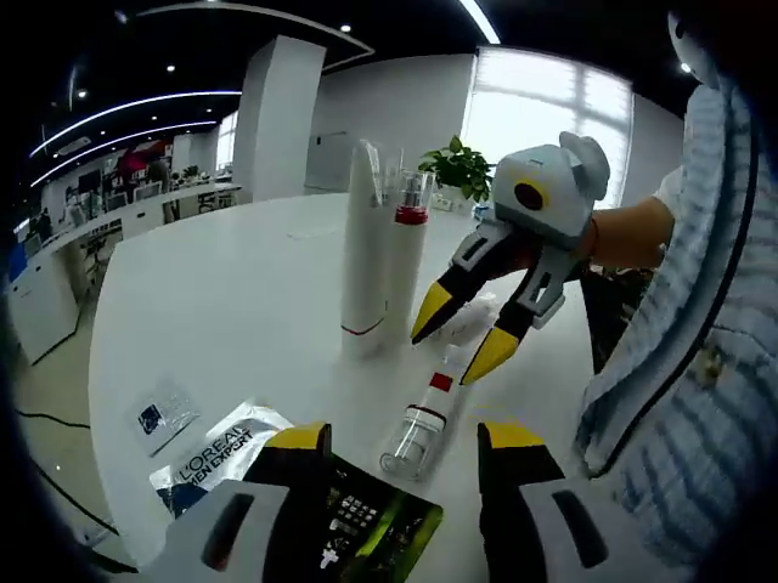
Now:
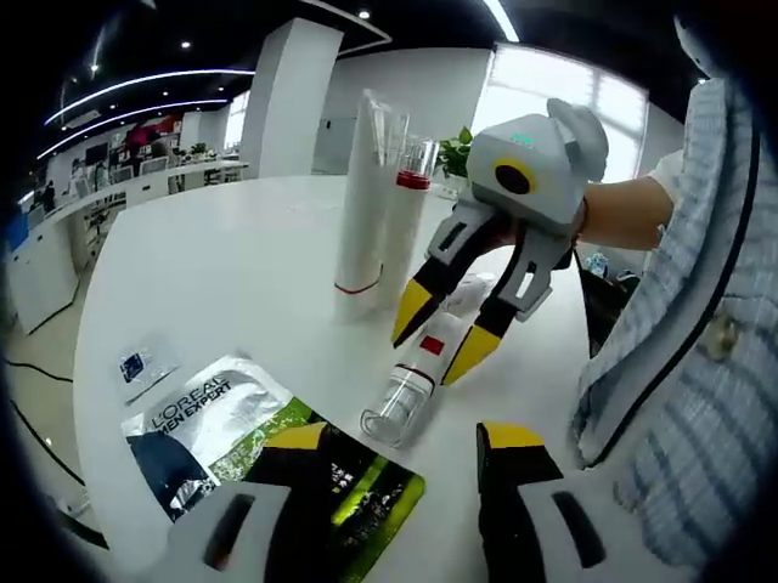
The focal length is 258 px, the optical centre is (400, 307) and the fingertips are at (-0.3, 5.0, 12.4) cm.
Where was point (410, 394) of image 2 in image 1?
[423, 432]
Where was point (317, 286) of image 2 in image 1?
[324, 321]
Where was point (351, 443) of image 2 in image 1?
[371, 480]
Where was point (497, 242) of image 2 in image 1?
[512, 262]
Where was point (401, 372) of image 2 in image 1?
[413, 412]
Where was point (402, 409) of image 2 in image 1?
[418, 447]
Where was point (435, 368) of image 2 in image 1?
[446, 404]
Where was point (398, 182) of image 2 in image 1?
[397, 220]
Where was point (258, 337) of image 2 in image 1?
[270, 381]
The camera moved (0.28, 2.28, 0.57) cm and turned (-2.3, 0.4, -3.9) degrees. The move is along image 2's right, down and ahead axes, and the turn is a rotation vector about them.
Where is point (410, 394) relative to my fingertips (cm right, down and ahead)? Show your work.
Same point in image 1: (423, 432)
Lens distortion: too large to triangulate
Depth by eye ≈ 14.1 cm
Right of the camera ≈ 0.5 cm
Down from the camera ≈ 4.9 cm
From the fingertips = (right, down, depth) - fingertips = (0.5, 4.9, 14.1) - (-0.3, 5.0, 12.4) = (0.8, -0.1, 1.7) cm
Would the fingertips close on that exact spot? no
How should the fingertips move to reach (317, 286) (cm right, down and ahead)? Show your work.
Same point in image 1: (324, 321)
Lens distortion: too large to triangulate
Depth by eye ≈ 26.7 cm
Right of the camera ≈ -8.9 cm
Down from the camera ≈ -2.3 cm
From the fingertips = (right, down, depth) - fingertips = (-8.9, -2.3, 26.7) - (-0.3, 5.0, 12.4) = (-8.6, -7.3, 14.3) cm
Would the fingertips close on that exact spot? no
